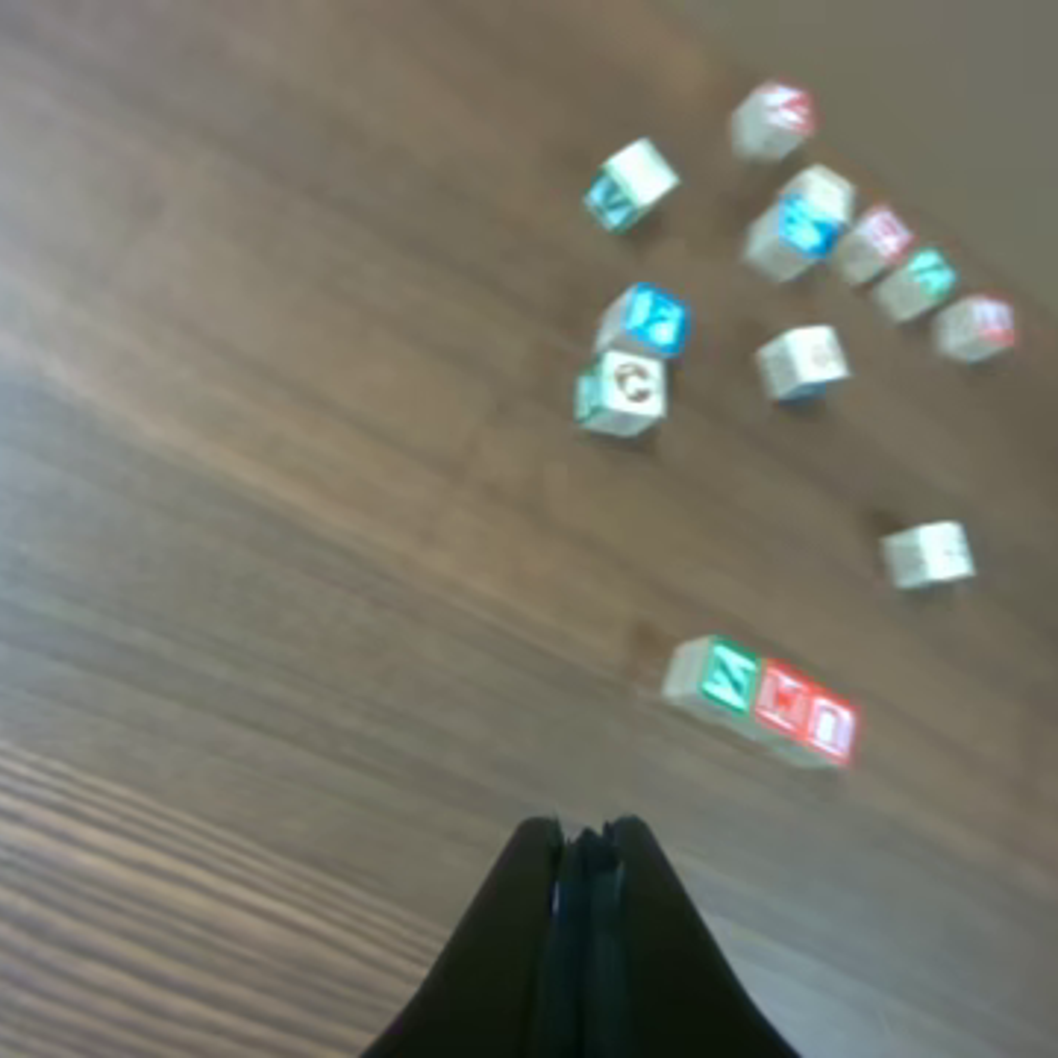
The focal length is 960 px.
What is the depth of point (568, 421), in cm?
46.4
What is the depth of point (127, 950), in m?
0.325
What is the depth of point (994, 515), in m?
0.591
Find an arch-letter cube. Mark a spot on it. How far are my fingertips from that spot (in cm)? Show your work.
Where the fingertips would meet: pixel (581, 868), depth ≈ 9.5 cm
Arch-letter cube: pixel (645, 321), depth ≈ 46.4 cm
Forward = object depth − fingertip depth = 46.4 − 9.5 = 36.9 cm
Right of the fingertips ≈ 2.7 cm
Down from the fingertips ≈ -13.6 cm
Total distance = √(forward² + right² + down²) = √(36.9² + 2.7² + (-13.6)²) = 39.4 cm
